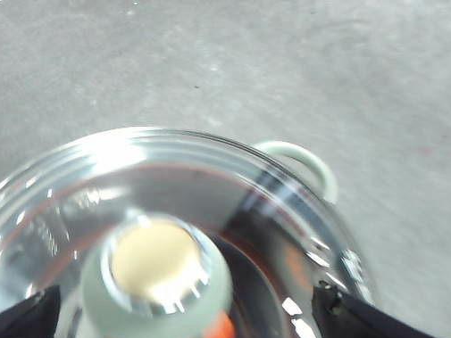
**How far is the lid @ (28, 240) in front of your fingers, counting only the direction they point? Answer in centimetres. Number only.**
13.1

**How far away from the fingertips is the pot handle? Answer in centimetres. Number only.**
19.6

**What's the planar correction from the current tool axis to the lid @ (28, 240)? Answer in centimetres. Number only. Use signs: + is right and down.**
(-10.6, 3.8)

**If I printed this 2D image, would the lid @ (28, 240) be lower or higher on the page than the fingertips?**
higher

